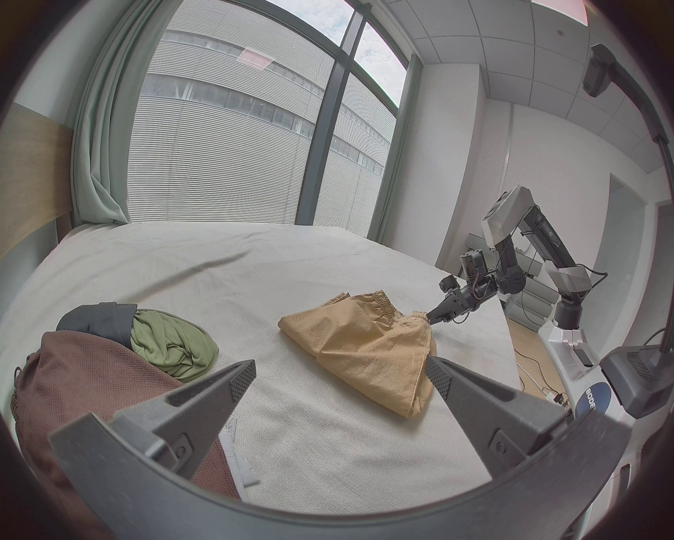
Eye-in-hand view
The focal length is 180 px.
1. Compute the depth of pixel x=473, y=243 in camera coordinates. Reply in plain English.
The distance between the camera and pixel x=473, y=243 comes out to 1.89 m.
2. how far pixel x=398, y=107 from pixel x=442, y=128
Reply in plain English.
As the crow flies, pixel x=398, y=107 to pixel x=442, y=128 is 0.65 m.
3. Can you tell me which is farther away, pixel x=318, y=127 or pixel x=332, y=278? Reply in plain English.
Comparing how far pixel x=318, y=127 and pixel x=332, y=278 are from the camera, the farther is pixel x=318, y=127.
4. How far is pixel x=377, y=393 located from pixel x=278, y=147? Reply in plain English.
The distance of pixel x=377, y=393 from pixel x=278, y=147 is about 1.48 m.
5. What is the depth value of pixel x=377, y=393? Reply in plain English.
Looking through the camera, pixel x=377, y=393 is about 0.21 m away.
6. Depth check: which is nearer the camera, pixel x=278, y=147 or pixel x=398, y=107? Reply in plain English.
Between pixel x=278, y=147 and pixel x=398, y=107, the one closer to the camera is pixel x=278, y=147.
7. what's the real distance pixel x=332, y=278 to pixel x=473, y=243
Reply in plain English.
The segment joining pixel x=332, y=278 and pixel x=473, y=243 has a length of 2.17 m.
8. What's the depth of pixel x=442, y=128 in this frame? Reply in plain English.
Pixel x=442, y=128 appears at a camera distance of 1.54 m.
